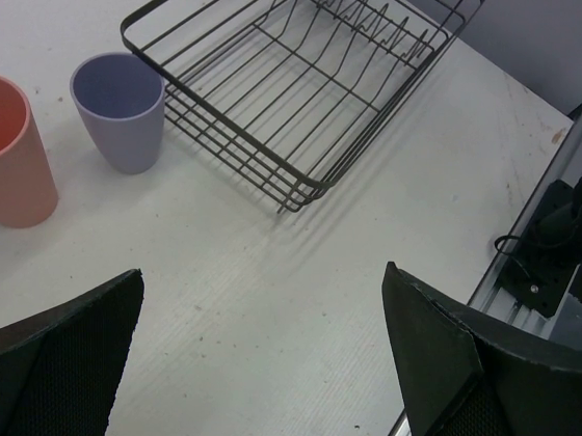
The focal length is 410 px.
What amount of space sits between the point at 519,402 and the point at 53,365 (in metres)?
0.10

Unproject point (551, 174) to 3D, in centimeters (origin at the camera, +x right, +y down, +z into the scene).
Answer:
(36.2, -6.0, 56.5)

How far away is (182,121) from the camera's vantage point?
1.552 feet

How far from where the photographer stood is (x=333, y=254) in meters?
0.44

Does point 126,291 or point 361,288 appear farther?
point 361,288

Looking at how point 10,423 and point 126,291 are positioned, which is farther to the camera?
point 126,291

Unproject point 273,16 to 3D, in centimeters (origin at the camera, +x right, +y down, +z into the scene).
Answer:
(-2.5, -28.9, 58.3)

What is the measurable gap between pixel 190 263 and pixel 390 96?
358 millimetres

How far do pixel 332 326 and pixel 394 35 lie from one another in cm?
45.7

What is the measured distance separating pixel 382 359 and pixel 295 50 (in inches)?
16.31

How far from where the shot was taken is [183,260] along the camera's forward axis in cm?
39.9

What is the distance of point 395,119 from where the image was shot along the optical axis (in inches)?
21.69

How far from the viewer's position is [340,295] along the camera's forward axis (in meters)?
0.42

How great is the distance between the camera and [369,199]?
48.2 cm

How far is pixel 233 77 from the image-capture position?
0.52 meters

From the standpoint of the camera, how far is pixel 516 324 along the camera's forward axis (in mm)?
447

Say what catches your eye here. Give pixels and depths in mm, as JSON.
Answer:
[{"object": "rack", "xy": [298, 79], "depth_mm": 539}]

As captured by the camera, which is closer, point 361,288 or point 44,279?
point 44,279
